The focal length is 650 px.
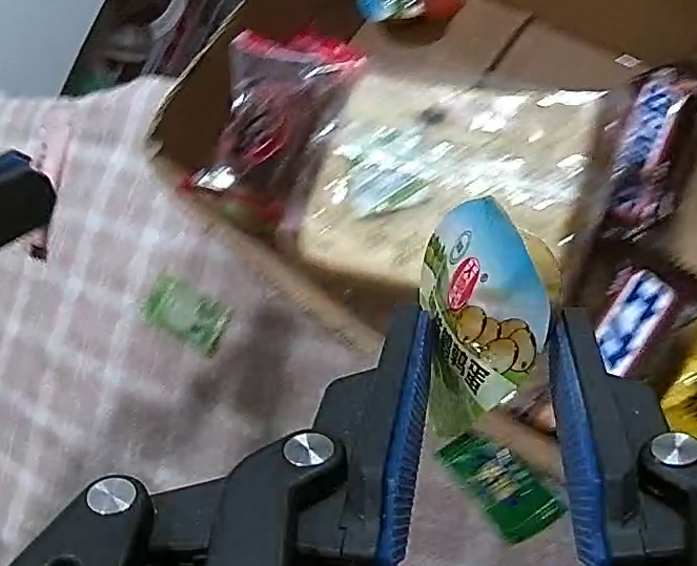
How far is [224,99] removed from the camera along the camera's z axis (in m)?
0.284

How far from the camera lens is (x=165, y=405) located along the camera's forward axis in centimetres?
30.2

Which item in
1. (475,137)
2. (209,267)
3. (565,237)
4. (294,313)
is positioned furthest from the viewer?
(209,267)

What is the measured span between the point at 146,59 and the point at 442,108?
26.50 inches

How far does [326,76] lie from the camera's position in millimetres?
246

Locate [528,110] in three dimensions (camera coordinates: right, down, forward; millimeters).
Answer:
(61, -58, 209)

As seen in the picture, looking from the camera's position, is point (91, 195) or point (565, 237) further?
point (91, 195)

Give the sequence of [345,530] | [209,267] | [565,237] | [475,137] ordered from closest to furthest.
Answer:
[345,530], [565,237], [475,137], [209,267]

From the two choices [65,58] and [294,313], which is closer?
[294,313]

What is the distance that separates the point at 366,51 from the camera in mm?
306

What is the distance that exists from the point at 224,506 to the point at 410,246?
0.517ft

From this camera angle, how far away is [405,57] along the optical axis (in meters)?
0.295

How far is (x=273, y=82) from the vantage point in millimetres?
244

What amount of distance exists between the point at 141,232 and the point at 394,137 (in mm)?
168

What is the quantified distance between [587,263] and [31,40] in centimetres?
60.0

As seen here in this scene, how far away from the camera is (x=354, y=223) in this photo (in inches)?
9.38

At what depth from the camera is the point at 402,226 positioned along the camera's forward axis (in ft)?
0.746

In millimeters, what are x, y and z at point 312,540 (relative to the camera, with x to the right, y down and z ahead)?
(-6, 32, 77)

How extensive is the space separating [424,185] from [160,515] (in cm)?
16.6

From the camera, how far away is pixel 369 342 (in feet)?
0.667

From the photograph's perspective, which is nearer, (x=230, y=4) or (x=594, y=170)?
(x=594, y=170)

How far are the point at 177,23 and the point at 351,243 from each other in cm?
67.7

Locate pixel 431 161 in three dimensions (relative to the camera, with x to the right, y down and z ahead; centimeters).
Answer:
(2.9, -4.3, 22.5)
